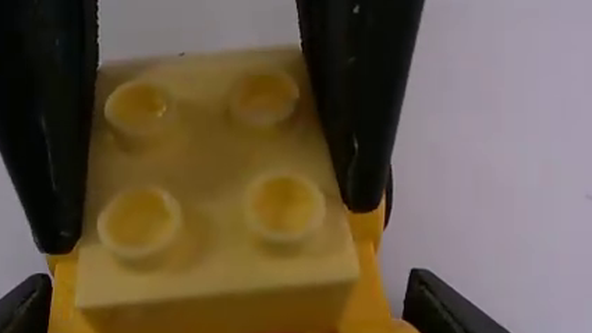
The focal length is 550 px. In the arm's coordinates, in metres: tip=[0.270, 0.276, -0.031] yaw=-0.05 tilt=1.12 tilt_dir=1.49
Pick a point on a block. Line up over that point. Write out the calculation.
Block: pixel (216, 237)
Spot straight below the gripper: (232, 304)
Gap right in the image ~ -0.004 m
Gap up in the image ~ -0.001 m
Image right, in the arm's axes = (cos(yaw), sin(yaw)) = (cos(-0.05), sin(-0.05)) = (0.999, -0.050)
Image up, in the arm's axes = (-sin(yaw), cos(yaw)) = (0.050, 0.999)
Move = gap right * image right + gap up * image up = -0.004 * (0.999, -0.050) + (-0.001) * (0.050, 0.999) = (-0.004, -0.001) m
Target = tip + move = (0.270, 0.276) + (-0.004, -0.001) = (0.266, 0.275) m
Length of the move = sqrt((-0.004)**2 + (-0.001)**2) = 0.004 m
Lined up to begin with (within 0.02 m)? 0.004 < 0.02, so yes
